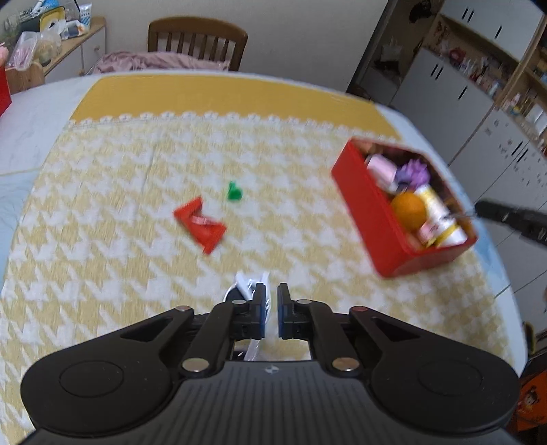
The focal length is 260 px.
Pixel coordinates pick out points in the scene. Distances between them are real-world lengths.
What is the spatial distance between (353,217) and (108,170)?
320 millimetres

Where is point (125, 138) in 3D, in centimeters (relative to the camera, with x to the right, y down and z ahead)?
(-20.7, -12.8, 30.5)

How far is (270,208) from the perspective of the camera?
0.299 metres

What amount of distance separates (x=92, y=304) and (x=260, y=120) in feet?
1.185

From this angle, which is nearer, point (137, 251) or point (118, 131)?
point (137, 251)

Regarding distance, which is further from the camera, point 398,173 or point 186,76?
point 186,76

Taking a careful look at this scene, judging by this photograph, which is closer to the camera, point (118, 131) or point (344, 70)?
point (118, 131)

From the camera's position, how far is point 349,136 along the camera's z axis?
45.1 centimetres

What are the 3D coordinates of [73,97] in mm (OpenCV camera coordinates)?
(-387, -255, 338)

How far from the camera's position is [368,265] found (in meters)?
0.288

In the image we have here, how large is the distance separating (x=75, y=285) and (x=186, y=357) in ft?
0.674

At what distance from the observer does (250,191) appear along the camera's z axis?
0.306 m

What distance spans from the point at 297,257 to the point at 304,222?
49mm

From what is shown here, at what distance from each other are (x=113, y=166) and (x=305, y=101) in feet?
1.283

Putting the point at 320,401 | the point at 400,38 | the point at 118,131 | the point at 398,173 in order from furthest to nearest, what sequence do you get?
the point at 400,38
the point at 398,173
the point at 118,131
the point at 320,401

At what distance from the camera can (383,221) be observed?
267mm

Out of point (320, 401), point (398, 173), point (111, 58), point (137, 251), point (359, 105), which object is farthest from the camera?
point (111, 58)

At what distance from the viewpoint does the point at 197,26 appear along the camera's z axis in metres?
0.780

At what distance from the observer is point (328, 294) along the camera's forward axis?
0.831ft

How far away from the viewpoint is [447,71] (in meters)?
1.576

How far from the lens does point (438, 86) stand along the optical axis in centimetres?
172.2

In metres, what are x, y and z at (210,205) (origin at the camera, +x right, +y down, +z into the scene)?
(-0.068, -0.025, 0.279)

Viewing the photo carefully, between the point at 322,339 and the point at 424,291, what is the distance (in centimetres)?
28.8
